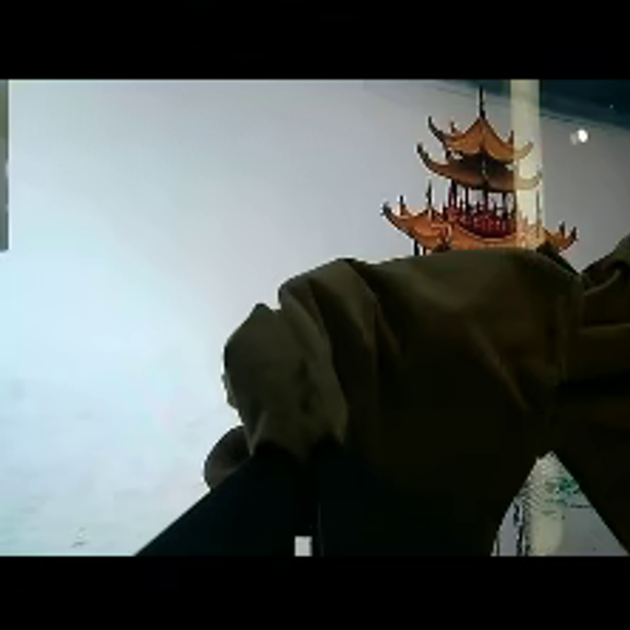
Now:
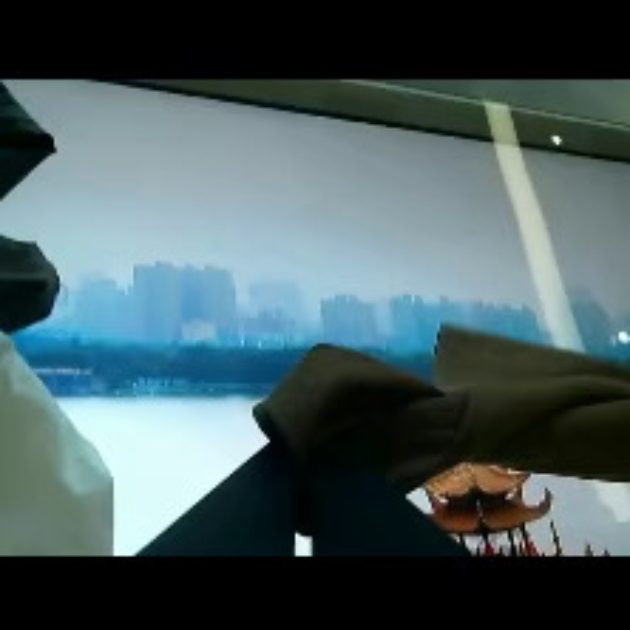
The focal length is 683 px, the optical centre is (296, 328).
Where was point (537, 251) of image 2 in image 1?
out of view
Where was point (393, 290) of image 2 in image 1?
out of view
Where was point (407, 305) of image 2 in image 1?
out of view
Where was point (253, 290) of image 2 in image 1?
out of view
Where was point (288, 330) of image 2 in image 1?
out of view
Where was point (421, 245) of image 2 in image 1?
out of view
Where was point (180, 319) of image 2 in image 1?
out of view
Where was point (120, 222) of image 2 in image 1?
out of view
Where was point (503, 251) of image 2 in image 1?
out of view
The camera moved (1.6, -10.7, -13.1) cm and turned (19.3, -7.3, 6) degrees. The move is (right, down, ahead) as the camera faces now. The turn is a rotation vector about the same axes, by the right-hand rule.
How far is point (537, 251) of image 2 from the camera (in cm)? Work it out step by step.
Match in image 1: out of view, so can't triangulate
Depth ≈ 86.0 cm
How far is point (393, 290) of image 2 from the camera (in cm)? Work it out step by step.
Match in image 1: out of view, so can't triangulate
Depth ≈ 77.9 cm
